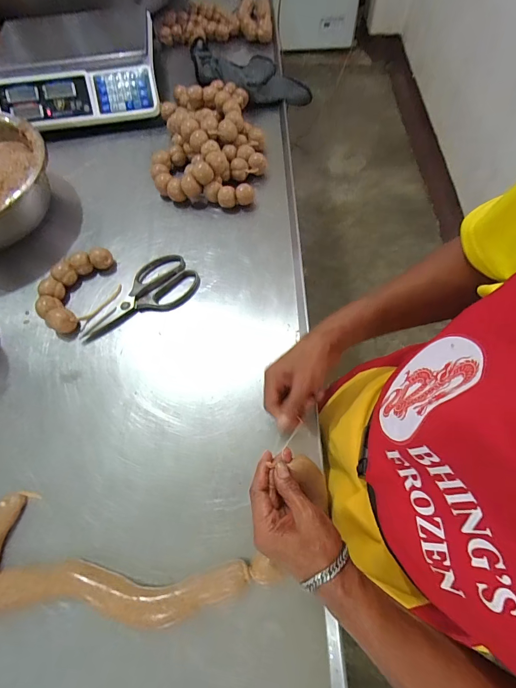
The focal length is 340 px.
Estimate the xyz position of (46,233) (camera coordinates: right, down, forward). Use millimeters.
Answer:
(-413, -217, 677)

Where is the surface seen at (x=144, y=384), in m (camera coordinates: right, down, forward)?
(-0.166, 0.060, 0.507)

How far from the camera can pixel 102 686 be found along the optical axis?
379mm

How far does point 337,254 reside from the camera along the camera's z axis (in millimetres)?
1526

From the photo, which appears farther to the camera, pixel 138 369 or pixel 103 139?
pixel 103 139

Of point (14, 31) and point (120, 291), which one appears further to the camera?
point (14, 31)

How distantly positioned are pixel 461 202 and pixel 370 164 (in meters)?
0.480

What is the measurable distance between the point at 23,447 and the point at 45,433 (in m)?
0.031

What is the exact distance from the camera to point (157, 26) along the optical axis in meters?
0.808

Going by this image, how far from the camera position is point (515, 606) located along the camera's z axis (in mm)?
172

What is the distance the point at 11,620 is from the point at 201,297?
46.7 cm

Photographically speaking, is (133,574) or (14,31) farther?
(14,31)

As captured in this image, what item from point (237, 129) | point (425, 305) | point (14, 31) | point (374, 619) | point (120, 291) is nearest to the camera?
point (374, 619)

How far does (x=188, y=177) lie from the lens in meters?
0.602

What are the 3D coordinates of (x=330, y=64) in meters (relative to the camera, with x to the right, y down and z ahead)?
(0.443, -1.711, 2.032)

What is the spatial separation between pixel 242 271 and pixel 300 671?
1.745 ft

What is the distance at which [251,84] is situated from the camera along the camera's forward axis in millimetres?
713

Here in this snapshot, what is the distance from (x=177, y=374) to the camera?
0.511 metres

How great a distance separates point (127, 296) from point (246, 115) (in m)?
0.511

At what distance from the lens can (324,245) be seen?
59.97 inches

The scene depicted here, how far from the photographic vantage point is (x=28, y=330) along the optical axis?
55.1cm

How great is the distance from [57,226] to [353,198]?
143.4 cm

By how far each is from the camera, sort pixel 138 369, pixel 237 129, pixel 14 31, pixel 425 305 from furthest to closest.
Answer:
pixel 14 31 > pixel 237 129 > pixel 138 369 > pixel 425 305
